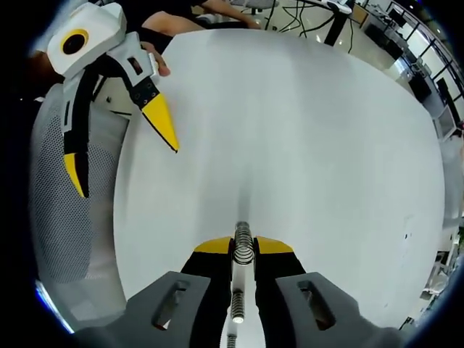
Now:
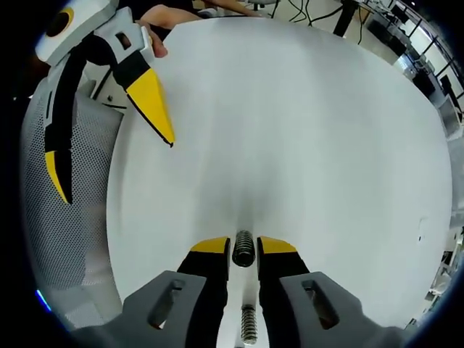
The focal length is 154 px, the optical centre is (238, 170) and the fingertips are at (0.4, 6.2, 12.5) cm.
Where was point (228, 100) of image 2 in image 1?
[224, 111]
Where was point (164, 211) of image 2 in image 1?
[168, 209]
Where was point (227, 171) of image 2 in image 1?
[224, 175]
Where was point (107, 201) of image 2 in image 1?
[114, 199]
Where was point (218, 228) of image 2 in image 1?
[218, 226]
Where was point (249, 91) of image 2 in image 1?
[242, 102]
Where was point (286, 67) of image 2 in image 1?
[277, 79]
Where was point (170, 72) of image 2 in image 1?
[172, 85]
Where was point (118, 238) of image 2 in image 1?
[124, 234]
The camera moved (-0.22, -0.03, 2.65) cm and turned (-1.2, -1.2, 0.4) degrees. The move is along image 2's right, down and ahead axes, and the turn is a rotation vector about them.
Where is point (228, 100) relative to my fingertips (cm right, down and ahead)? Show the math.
In image 1: (224, 111)
Lens distortion: small
With the camera's turn undone = (224, 111) rotated by (1.2, 1.2, -0.4) degrees = (227, 107)
Shift in y = 107 - 100 = 7 px, too small to triangulate
Depth by eye ≈ 17.3 cm
Right of the camera ≈ -1.2 cm
Down from the camera ≈ -8.5 cm
Offset = (right, down, depth) - fingertips = (-1.2, -8.5, 17.3) - (0.4, 6.2, 12.5) = (-1.6, -14.7, 4.8) cm
Between the fingers? no
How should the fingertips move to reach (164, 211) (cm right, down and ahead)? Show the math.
In image 1: (168, 209)
Lens distortion: too large to triangulate
Depth by eye ≈ 15.0 cm
Right of the camera ≈ -8.0 cm
Down from the camera ≈ 4.4 cm
Offset = (right, down, depth) - fingertips = (-8.0, 4.4, 15.0) - (0.4, 6.2, 12.5) = (-8.4, -1.8, 2.5) cm
Between the fingers? no
